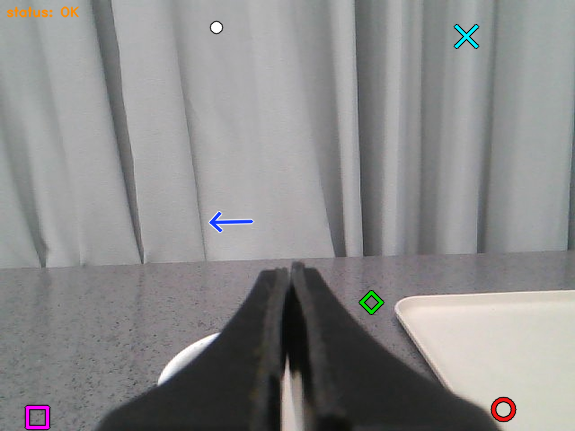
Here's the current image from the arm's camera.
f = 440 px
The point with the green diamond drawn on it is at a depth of 0.48 m.
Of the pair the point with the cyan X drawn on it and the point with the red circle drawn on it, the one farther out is the point with the cyan X drawn on it.
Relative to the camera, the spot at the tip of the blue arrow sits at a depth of 0.65 m.
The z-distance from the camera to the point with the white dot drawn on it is 0.61 m.
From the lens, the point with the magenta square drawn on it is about 0.30 m away.
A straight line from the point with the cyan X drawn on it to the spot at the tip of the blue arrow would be 0.44 m long.
